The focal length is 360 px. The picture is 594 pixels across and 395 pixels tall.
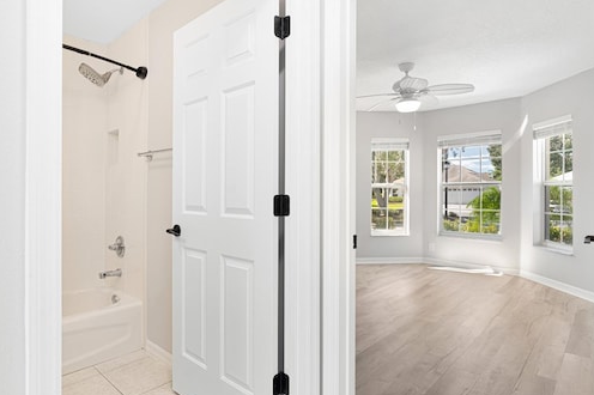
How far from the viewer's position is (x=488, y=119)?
545 cm

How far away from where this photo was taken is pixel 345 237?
143 cm

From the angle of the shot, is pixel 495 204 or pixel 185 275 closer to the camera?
pixel 185 275

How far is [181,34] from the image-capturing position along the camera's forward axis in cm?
198

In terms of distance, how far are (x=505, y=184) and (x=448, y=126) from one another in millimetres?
1263

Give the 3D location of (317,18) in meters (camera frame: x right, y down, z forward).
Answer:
(0.08, -0.72, 1.43)

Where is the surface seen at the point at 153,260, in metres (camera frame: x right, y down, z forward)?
(-1.02, 0.45, 2.52)

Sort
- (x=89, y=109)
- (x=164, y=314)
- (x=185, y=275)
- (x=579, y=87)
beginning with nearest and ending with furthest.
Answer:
1. (x=185, y=275)
2. (x=164, y=314)
3. (x=89, y=109)
4. (x=579, y=87)

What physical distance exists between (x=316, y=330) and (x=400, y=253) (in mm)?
4938

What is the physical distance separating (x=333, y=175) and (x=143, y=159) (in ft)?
6.01

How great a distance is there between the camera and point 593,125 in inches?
159

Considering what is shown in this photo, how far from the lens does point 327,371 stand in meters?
1.43

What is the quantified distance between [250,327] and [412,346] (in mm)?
1651

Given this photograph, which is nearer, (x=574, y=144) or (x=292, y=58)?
(x=292, y=58)

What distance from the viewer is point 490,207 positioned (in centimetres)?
552

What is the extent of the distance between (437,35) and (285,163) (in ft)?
8.65

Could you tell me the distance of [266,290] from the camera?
1522mm

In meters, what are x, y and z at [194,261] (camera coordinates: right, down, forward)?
(-0.54, 0.34, 1.88)

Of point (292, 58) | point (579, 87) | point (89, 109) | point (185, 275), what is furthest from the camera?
point (579, 87)

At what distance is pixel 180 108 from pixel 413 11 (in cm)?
208

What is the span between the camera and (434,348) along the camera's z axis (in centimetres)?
268

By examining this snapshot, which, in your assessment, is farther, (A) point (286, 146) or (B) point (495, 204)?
(B) point (495, 204)

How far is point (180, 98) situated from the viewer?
198cm
